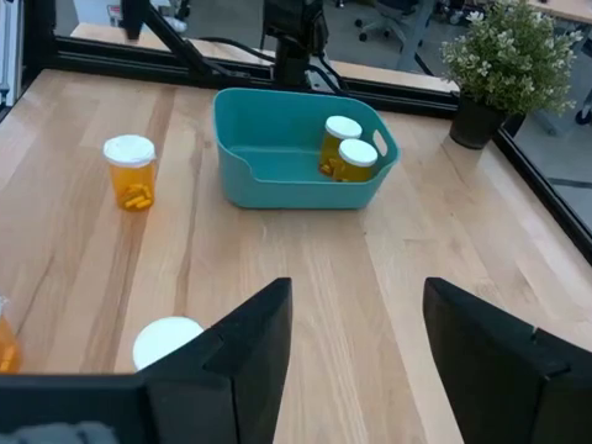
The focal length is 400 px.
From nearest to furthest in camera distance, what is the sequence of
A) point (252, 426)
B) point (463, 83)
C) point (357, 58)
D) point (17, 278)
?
point (252, 426), point (17, 278), point (463, 83), point (357, 58)

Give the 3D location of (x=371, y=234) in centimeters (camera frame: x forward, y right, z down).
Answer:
(45.5, 8.7, 1.5)

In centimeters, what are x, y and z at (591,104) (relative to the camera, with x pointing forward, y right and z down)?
(290.9, 225.9, -90.2)

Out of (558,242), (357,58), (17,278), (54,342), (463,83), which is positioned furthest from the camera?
(357,58)

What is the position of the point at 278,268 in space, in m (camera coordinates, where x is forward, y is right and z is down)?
(0.398, -0.017, 0.046)

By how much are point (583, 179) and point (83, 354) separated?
281.0 centimetres

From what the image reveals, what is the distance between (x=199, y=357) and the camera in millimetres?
64

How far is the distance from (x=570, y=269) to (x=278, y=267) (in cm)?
36.5

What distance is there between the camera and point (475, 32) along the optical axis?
546 millimetres

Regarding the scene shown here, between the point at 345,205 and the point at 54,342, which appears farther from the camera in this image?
the point at 345,205

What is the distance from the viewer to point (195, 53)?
1.966 ft

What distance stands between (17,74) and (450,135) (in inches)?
24.80

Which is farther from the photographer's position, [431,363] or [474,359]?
[431,363]

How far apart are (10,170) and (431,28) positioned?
3.796m

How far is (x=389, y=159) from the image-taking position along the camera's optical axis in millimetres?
455

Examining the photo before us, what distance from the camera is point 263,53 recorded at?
2.330 ft

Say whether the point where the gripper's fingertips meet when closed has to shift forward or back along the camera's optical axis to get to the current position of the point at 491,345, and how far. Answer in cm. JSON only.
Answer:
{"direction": "back", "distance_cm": 3.9}

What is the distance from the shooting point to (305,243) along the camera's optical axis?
42.8 centimetres

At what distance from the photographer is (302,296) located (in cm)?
37.8

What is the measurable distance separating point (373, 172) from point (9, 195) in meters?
0.376

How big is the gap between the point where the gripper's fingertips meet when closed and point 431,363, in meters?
0.282

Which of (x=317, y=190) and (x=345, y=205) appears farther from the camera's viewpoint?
(x=345, y=205)

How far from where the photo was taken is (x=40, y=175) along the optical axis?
434 mm

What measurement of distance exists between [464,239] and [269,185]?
0.248 meters

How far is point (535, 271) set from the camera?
0.458m

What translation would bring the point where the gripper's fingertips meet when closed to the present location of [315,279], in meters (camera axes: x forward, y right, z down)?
(0.287, 0.002, 0.038)

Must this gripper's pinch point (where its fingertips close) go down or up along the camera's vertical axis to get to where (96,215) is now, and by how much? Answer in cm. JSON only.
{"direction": "up", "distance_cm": 2.6}
